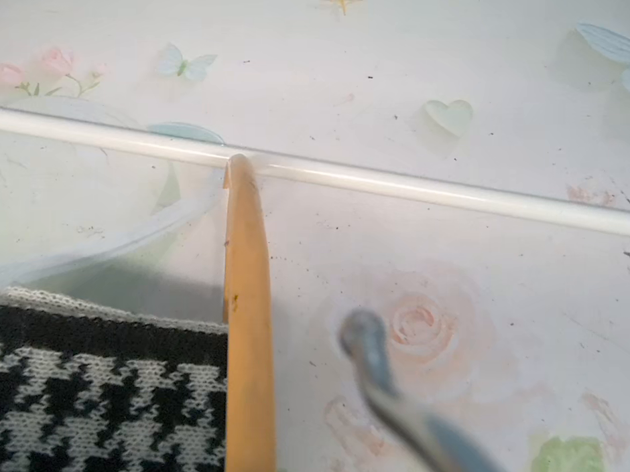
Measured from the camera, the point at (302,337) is 0.239 m away.
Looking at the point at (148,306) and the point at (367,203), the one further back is the point at (367,203).
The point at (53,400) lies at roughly 0.172 m from the camera.
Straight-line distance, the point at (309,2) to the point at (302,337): 0.268 m.
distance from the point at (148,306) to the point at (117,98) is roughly 0.151 m
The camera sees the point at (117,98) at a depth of 0.300 m.
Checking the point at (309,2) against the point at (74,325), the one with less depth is the point at (74,325).
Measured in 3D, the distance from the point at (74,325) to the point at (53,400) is 0.031 m.
